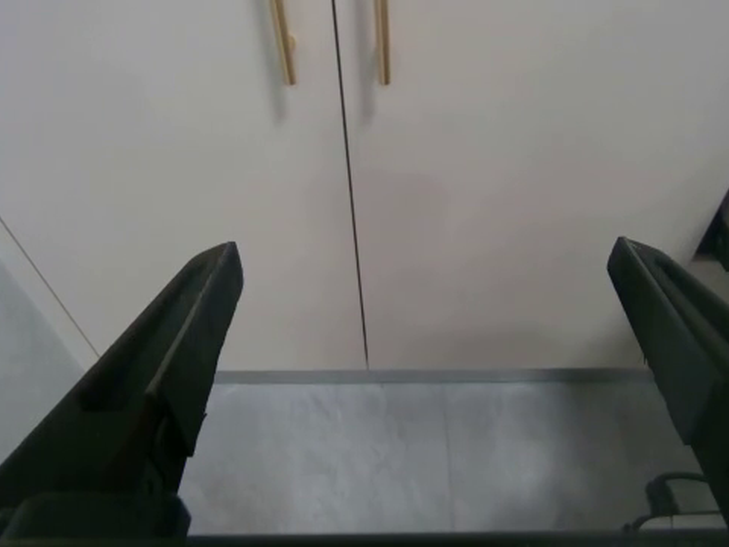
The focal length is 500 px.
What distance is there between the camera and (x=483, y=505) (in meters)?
0.726

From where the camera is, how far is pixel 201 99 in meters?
0.464

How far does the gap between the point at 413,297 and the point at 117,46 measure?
42.1cm

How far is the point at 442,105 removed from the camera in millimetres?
460

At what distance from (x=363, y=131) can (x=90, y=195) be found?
12.09 inches

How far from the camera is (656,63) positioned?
1.384 ft

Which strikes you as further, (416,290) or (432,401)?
(432,401)

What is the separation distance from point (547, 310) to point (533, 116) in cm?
30.0

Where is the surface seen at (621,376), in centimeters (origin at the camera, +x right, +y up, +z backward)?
(46.2, -18.4, -84.5)

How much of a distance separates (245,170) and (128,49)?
14.6cm

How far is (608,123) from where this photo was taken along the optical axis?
1.525 feet

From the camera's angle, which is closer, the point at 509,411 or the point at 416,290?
the point at 416,290

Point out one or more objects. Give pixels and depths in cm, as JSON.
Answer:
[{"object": "pale cabinet doors", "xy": [517, 167], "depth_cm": 50.4}, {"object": "grey floor", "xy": [424, 441], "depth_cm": 80.7}]

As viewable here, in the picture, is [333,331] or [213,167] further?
[333,331]

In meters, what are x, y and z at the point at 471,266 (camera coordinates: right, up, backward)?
(0.135, 0.009, -0.609)

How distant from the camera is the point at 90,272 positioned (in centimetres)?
62.7

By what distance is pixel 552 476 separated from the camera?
744 millimetres

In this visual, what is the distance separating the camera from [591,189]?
519 millimetres
